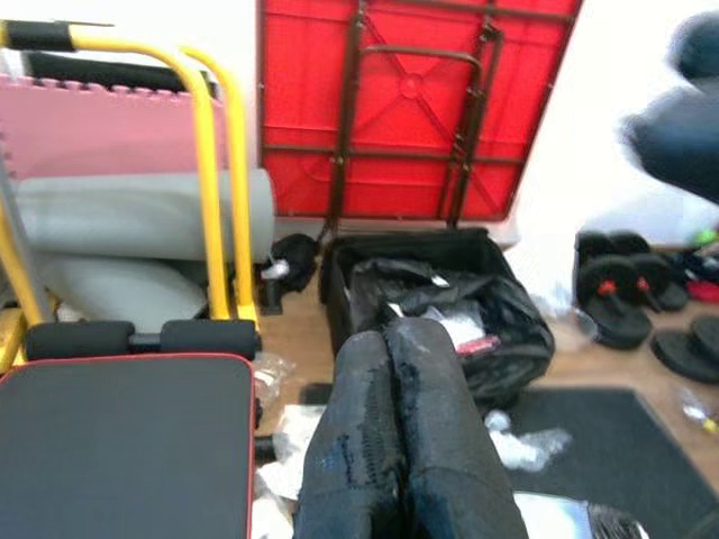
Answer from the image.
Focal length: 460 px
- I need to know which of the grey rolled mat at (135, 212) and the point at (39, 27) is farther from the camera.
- The grey rolled mat at (135, 212).
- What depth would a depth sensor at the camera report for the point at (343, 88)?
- 116.8 cm.
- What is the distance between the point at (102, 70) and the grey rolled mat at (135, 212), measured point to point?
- 40.3 cm.
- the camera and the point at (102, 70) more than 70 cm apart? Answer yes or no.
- Yes.
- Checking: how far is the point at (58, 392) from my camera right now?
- 50.5 cm.
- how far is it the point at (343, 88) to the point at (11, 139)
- 84.7 cm.
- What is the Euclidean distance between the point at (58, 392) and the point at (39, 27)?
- 62.4 cm.
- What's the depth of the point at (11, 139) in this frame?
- 113.8 cm.
